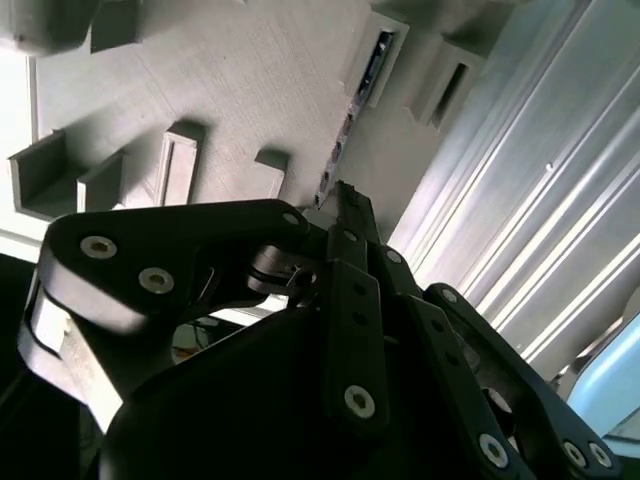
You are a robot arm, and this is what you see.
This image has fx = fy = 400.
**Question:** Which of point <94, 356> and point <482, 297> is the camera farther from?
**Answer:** Point <482, 297>

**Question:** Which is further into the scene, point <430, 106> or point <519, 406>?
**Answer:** Point <430, 106>

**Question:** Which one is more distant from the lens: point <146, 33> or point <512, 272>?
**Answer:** Point <512, 272>

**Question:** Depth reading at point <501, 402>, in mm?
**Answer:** 99 mm

